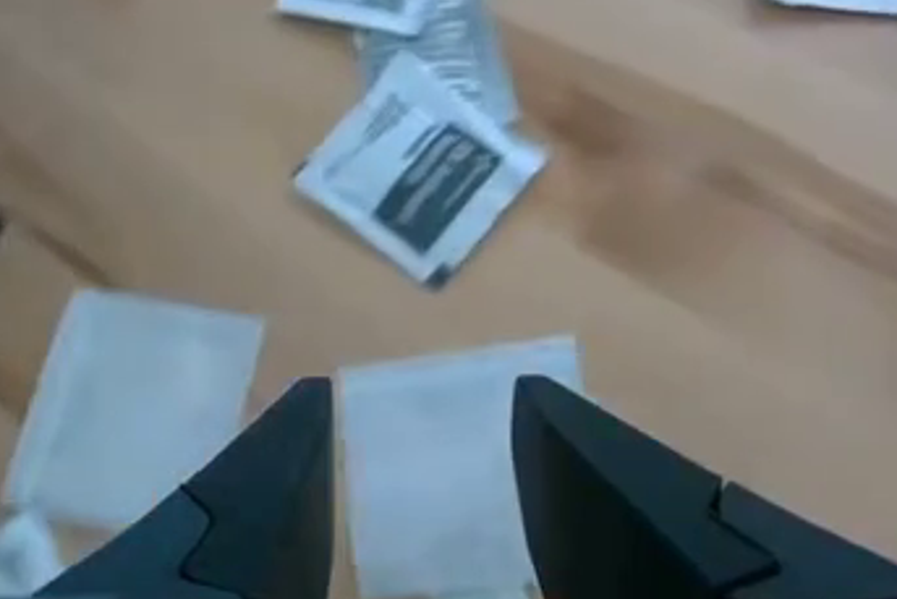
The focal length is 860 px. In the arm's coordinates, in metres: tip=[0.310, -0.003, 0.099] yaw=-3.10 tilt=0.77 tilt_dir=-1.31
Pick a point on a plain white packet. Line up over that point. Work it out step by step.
Plain white packet: pixel (432, 469)
Where the gripper would land: (495, 522)
Offset right in the image ≈ -0.014 m
Offset up in the image ≈ 0.014 m
Image right, in the arm's axes = (cos(yaw), sin(yaw)) = (cos(-3.10), sin(-3.10)) = (-0.999, -0.042)
Image up, in the arm's axes = (-sin(yaw), cos(yaw)) = (0.042, -0.999)
Move = offset right × image right + offset up × image up = -0.014 × (-0.999, -0.042) + 0.014 × (0.042, -0.999) = (0.015, -0.013) m
Target = tip + move = (0.310, -0.003) + (0.015, -0.013) = (0.325, -0.016) m
Length of the move = √(0.015² + (-0.013)²) = 0.01985 m
Lined up before moving (within 0.02 m)? 0.01985 < 0.02, so yes
